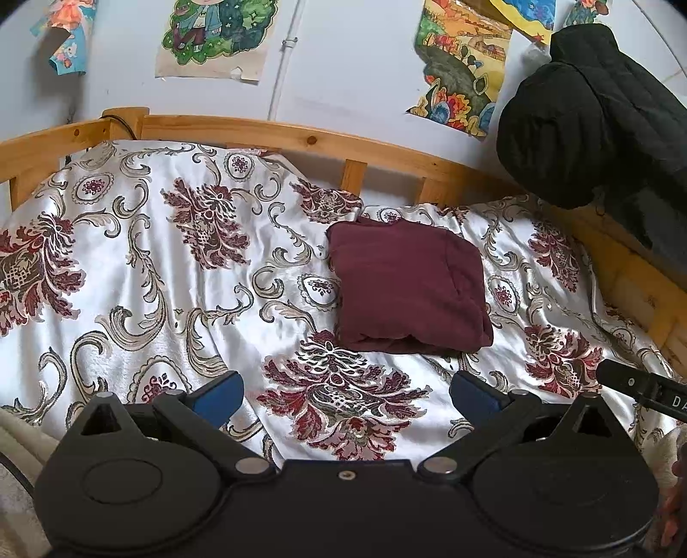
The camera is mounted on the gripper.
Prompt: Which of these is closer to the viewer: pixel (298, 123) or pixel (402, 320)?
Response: Pixel (402, 320)

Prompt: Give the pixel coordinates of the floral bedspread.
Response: (180, 274)

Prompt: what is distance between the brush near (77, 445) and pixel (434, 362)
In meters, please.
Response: There isn't a brush in this view.

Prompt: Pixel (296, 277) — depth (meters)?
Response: 0.446m

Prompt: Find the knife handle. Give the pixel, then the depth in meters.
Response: I don't see the knife handle anywhere in the frame.

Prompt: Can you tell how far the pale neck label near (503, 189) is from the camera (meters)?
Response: I can't find the pale neck label in this picture.

